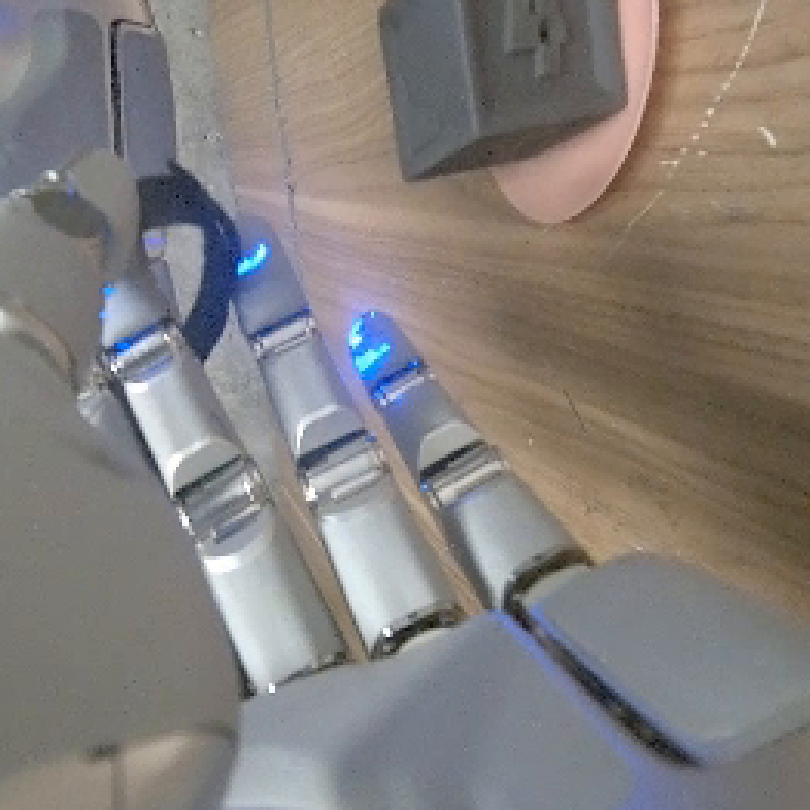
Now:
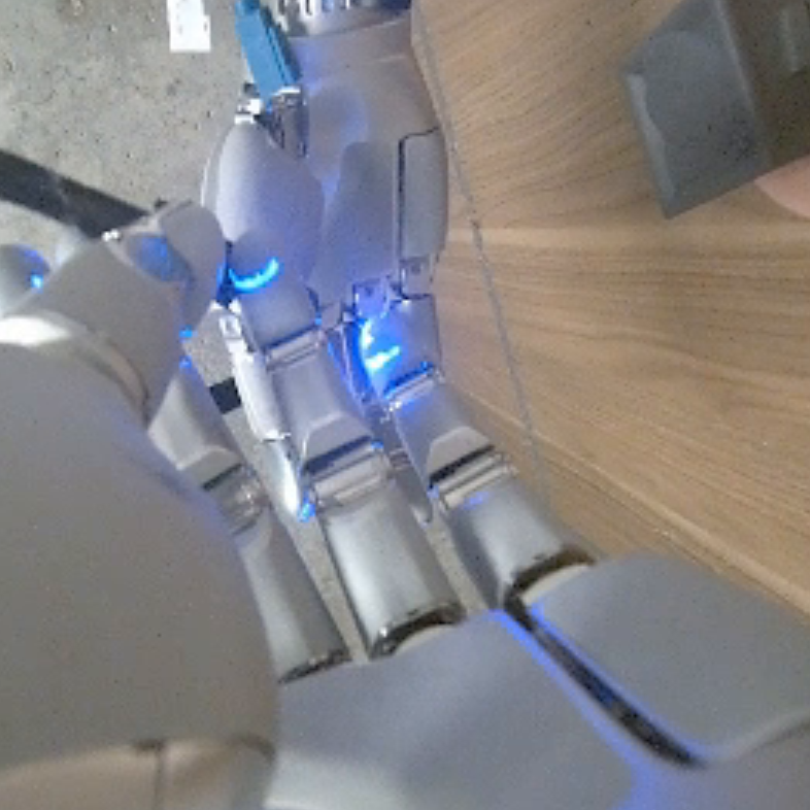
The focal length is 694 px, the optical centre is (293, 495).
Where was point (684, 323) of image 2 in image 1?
[437, 312]
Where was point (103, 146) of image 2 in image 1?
out of view
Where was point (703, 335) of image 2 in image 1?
[449, 326]
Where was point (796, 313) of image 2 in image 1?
[515, 313]
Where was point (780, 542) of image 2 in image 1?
hidden
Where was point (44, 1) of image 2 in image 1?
out of view
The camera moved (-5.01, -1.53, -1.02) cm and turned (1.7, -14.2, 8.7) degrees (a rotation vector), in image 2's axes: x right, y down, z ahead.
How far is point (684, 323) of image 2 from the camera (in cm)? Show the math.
Match in image 1: (437, 312)
Lens distortion: small, but non-square pixels can throw off triangulation
Estimated depth ≈ 36.3 cm
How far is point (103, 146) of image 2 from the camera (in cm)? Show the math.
Match in image 1: out of view, so can't triangulate
Estimated depth ≈ 79.1 cm
